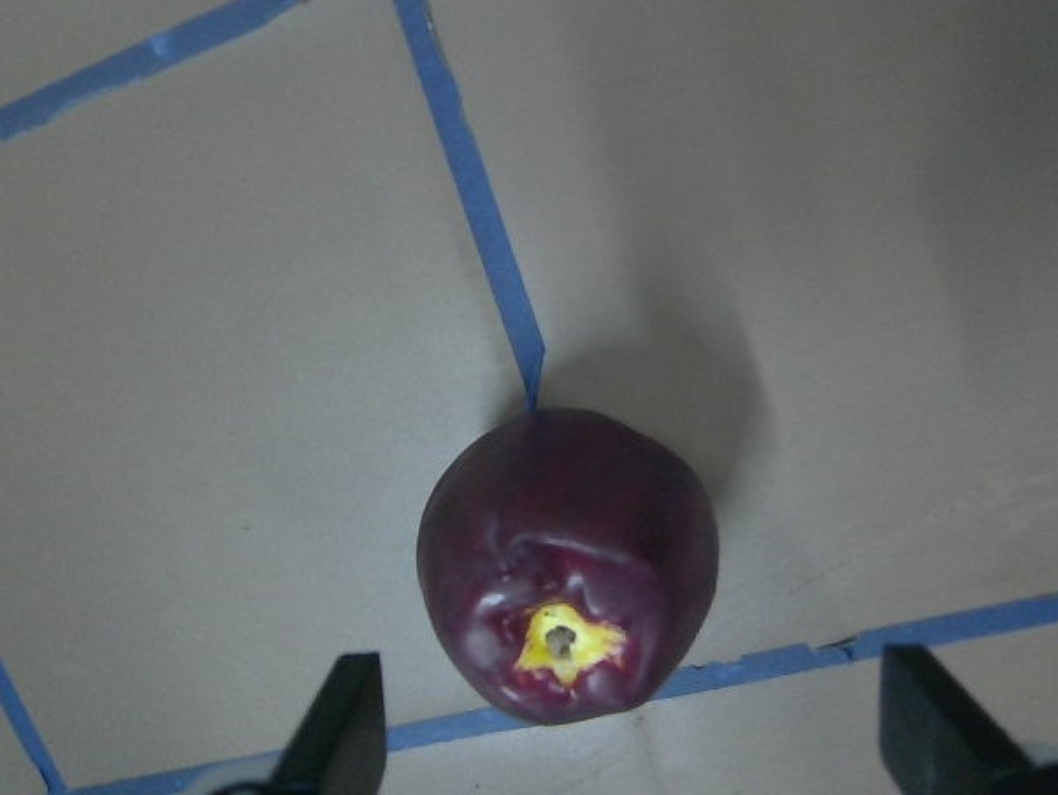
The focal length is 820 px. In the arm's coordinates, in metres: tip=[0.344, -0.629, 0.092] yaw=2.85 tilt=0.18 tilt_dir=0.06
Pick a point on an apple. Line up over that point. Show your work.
Apple: pixel (568, 535)
Where the gripper would land: (638, 599)
Error right in the picture ≈ -0.016 m
Error up in the picture ≈ 0.014 m
Picture right, in the arm's axes = (cos(yaw), sin(yaw)) = (cos(2.85), sin(2.85)) = (-0.958, 0.287)
Picture up, in the arm's axes = (-sin(yaw), cos(yaw)) = (-0.287, -0.958)
Move = error right · picture right + error up · picture up = -0.016 · (-0.958, 0.287) + 0.014 · (-0.287, -0.958) = (0.011, -0.018) m
New position = tip + move = (0.344, -0.629) + (0.011, -0.018) = (0.355, -0.647) m
Length of the move = √(0.011² + (-0.018)²) = 0.021 m
Lined up already (within 0.02 m)? 0.021 ≥ 0.02, so no
